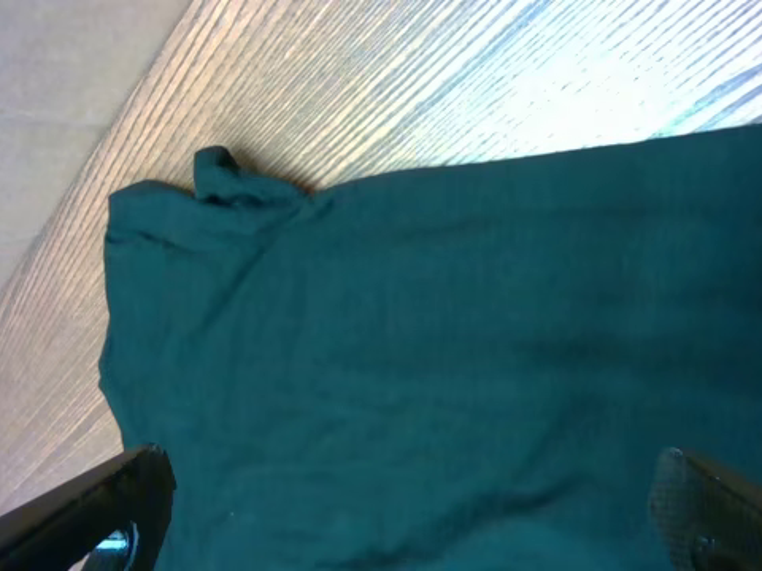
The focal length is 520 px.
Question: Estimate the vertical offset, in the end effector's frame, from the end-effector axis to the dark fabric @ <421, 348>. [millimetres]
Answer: Go 88 millimetres down.

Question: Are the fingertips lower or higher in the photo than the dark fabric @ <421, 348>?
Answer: In the photo, the fingertips appear lower than the dark fabric @ <421, 348>.

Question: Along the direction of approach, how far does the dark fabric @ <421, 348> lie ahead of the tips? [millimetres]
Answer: Something like 187 millimetres.

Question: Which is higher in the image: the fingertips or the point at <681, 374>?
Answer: The point at <681, 374> is higher in the image.

